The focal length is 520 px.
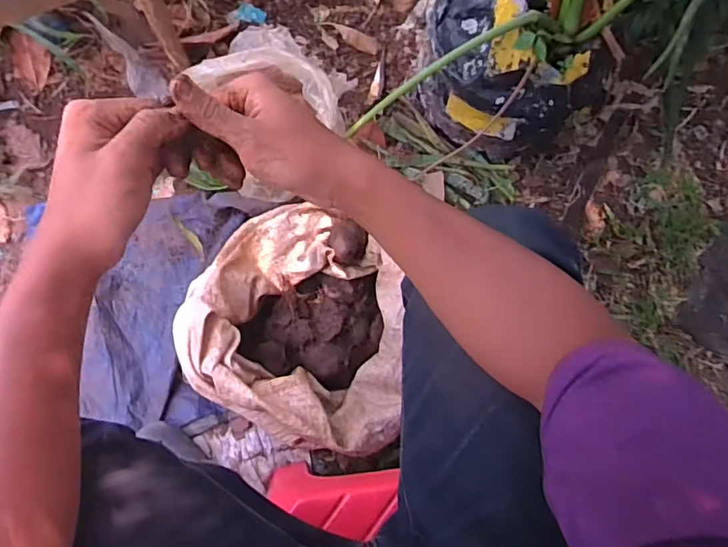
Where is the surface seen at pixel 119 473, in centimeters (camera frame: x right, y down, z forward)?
(-18.4, 15.0, 39.2)

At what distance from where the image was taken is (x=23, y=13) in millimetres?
727

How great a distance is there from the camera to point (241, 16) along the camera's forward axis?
101.1 centimetres

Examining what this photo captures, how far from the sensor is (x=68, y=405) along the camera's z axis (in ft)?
1.08

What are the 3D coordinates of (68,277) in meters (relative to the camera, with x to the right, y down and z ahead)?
(-0.181, 0.003, 0.320)

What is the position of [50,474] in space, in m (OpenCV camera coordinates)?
(-0.186, 0.119, 0.310)

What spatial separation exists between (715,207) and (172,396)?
1014mm

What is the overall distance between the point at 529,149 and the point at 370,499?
0.66 metres

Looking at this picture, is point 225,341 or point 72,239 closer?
point 72,239

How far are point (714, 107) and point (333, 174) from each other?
97.1 cm

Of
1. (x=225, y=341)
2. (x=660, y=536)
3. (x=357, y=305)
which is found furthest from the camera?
(x=357, y=305)

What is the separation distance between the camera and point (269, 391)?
73.0 centimetres

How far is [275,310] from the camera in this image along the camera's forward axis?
0.85 metres

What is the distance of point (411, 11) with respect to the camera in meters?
1.04

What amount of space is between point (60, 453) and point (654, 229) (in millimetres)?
958

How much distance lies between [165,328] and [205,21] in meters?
0.59

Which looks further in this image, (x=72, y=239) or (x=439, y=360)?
(x=439, y=360)

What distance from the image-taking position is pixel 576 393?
0.35m

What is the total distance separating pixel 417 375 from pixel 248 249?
429mm

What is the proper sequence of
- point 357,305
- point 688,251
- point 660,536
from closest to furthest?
point 660,536, point 357,305, point 688,251

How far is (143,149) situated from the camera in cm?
32.1

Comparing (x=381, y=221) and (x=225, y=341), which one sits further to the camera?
(x=225, y=341)

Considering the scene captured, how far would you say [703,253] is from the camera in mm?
934
